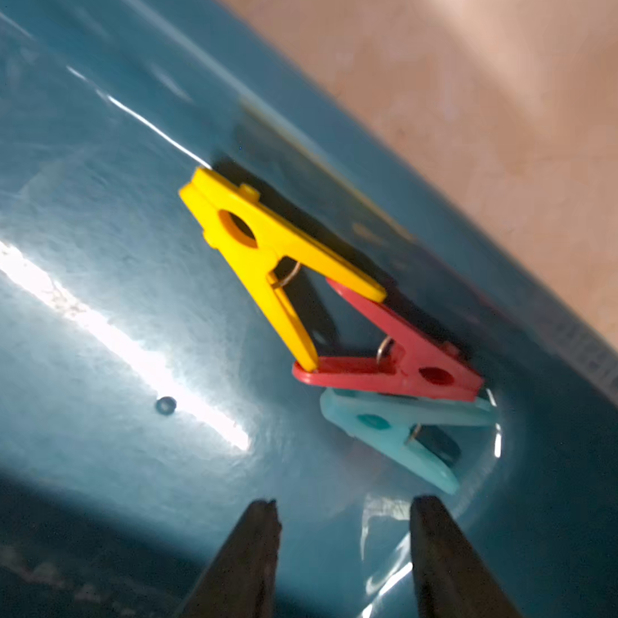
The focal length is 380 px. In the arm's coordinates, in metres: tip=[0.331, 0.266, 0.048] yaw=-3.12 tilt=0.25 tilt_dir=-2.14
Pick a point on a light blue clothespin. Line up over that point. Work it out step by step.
Light blue clothespin: at (383, 421)
Spot straight below the gripper: (325, 448)
Error right in the picture ≈ 0.018 m
Error up in the picture ≈ 0.011 m
Picture right, in the arm's axes = (cos(yaw), sin(yaw)) = (cos(-3.12), sin(-3.12)) = (-1.000, -0.022)
Picture up, in the arm's axes = (-sin(yaw), cos(yaw)) = (0.022, -1.000)
Move = error right * picture right + error up * picture up = 0.018 * (-1.000, -0.022) + 0.011 * (0.022, -1.000) = (-0.018, -0.011) m
Target = tip + move = (0.331, 0.266) + (-0.018, -0.011) = (0.313, 0.255) m
Distance to move = sqrt((-0.018)^2 + (-0.011)^2) = 0.021 m
Lined up already (within 0.02 m)? 0.021 >= 0.02, so no
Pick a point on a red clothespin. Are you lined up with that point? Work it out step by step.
Red clothespin: at (420, 369)
Spot straight below the gripper: (325, 448)
Error right in the picture ≈ 0.027 m
Error up in the picture ≈ 0.029 m
Picture right, in the arm's axes = (cos(yaw), sin(yaw)) = (cos(-3.12), sin(-3.12)) = (-1.000, -0.022)
Picture up, in the arm's axes = (-sin(yaw), cos(yaw)) = (0.022, -1.000)
Move = error right * picture right + error up * picture up = 0.027 * (-1.000, -0.022) + 0.029 * (0.022, -1.000) = (-0.026, -0.030) m
Target = tip + move = (0.331, 0.266) + (-0.026, -0.030) = (0.305, 0.236) m
Distance to move = sqrt((-0.026)^2 + (-0.030)^2) = 0.040 m
Lined up (within 0.02 m)? 0.040 >= 0.02, so no
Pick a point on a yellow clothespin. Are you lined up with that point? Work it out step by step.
Yellow clothespin: at (255, 250)
Spot straight below the gripper: (325, 448)
Error right in the picture ≈ -0.020 m
Error up in the picture ≈ 0.063 m
Picture right, in the arm's axes = (cos(yaw), sin(yaw)) = (cos(-3.12), sin(-3.12)) = (-1.000, -0.022)
Picture up, in the arm's axes = (-sin(yaw), cos(yaw)) = (0.022, -1.000)
Move = error right * picture right + error up * picture up = -0.020 * (-1.000, -0.022) + 0.063 * (0.022, -1.000) = (0.021, -0.063) m
Target = tip + move = (0.331, 0.266) + (0.021, -0.063) = (0.352, 0.203) m
Distance to move = sqrt(0.021^2 + (-0.063)^2) = 0.066 m
Lined up (within 0.02 m)? 0.066 >= 0.02, so no
